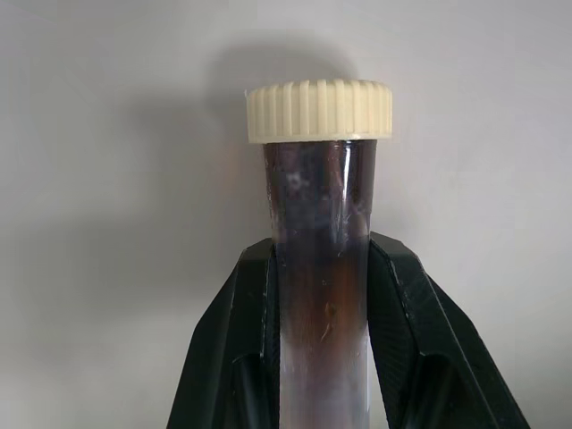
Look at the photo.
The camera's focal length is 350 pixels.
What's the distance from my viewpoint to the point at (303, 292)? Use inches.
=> 3.3 inches
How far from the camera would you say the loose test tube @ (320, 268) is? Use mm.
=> 80 millimeters
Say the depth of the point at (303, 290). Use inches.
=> 3.2 inches
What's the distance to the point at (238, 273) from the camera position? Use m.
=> 0.076 meters
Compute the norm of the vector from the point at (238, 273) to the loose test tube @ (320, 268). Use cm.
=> 1.8 centimeters
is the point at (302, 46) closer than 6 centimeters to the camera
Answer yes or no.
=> No
